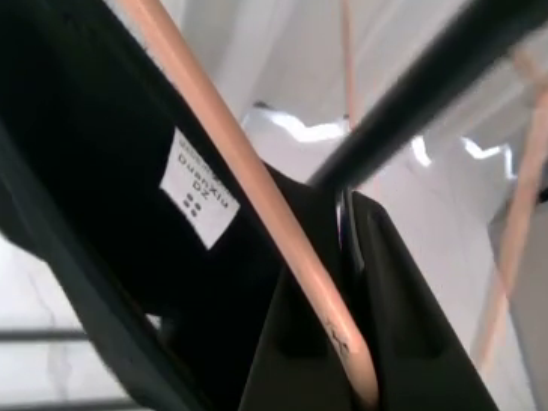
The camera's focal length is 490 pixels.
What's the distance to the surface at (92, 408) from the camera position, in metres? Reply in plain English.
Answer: The estimated depth of the surface at (92, 408) from the camera is 0.984 m.
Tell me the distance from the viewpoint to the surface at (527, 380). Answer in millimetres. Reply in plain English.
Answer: In camera coordinates, the surface at (527, 380) has a depth of 1314 mm.
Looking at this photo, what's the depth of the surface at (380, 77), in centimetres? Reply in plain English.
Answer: The range from the camera to the surface at (380, 77) is 120.6 cm.
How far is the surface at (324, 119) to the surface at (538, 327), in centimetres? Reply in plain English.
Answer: The estimated distance from the surface at (538, 327) to the surface at (324, 119) is 83.7 cm.
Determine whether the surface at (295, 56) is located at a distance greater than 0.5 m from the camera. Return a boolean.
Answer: true
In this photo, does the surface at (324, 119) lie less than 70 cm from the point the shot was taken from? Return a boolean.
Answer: false
